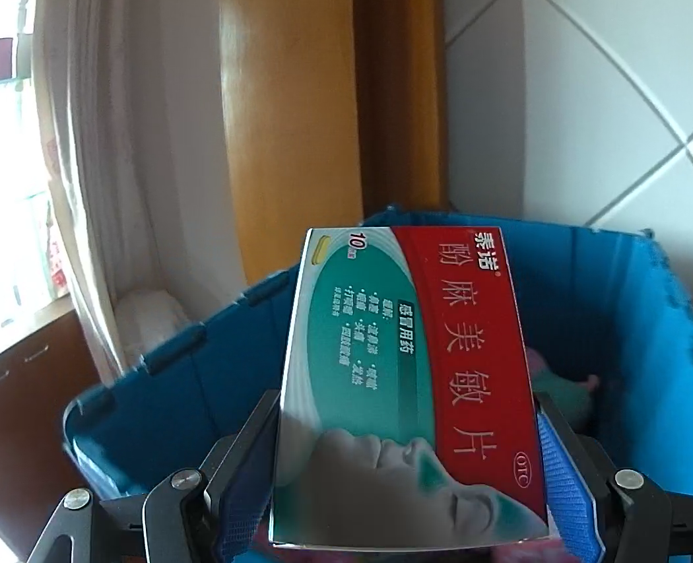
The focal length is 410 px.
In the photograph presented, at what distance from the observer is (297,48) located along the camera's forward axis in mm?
613

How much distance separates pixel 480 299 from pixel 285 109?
648 millimetres

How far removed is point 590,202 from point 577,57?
0.260 metres

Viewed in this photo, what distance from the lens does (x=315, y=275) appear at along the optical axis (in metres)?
0.131

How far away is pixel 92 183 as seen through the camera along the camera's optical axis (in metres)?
0.947

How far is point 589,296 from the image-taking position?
53.0 centimetres

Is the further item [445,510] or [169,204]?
[169,204]

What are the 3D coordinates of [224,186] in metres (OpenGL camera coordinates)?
(-0.339, 0.256, -1.058)

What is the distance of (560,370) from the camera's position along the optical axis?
0.585 metres

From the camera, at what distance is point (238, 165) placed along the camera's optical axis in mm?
769

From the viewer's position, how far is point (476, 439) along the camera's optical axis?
0.094 metres

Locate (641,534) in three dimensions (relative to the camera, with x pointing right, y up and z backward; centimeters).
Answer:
(5.1, -4.6, -4.8)

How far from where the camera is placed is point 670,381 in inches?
9.64

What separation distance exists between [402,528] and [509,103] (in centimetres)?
70.3

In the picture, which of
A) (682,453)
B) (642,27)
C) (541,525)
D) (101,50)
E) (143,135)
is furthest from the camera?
(143,135)

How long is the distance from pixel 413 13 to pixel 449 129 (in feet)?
0.753

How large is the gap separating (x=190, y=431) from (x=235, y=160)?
60.1cm

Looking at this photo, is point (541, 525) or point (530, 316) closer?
point (541, 525)

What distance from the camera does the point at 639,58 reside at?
46.9 centimetres

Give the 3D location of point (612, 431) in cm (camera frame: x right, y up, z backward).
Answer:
(31.7, -18.6, -39.4)

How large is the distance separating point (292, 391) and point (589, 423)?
0.553 meters

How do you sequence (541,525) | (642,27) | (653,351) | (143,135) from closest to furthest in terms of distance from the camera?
(541,525) → (653,351) → (642,27) → (143,135)

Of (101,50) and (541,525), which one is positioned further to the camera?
(101,50)
